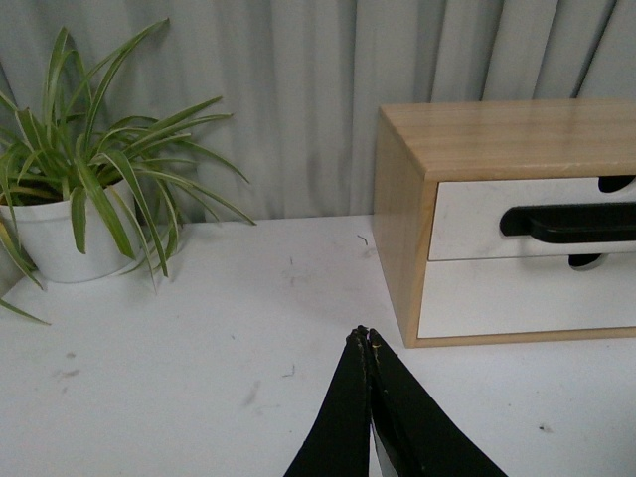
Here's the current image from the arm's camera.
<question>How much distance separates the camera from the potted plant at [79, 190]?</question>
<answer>Depth: 44.5 centimetres.</answer>
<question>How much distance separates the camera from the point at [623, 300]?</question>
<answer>Depth: 41.3 centimetres.</answer>
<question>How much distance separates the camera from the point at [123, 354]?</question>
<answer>Depth: 43.8 centimetres.</answer>
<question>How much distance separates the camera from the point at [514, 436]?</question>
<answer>Depth: 34.8 centimetres.</answer>
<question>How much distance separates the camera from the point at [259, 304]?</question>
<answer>Depth: 50.9 centimetres.</answer>
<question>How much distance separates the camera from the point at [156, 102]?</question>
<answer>Depth: 58.3 centimetres.</answer>
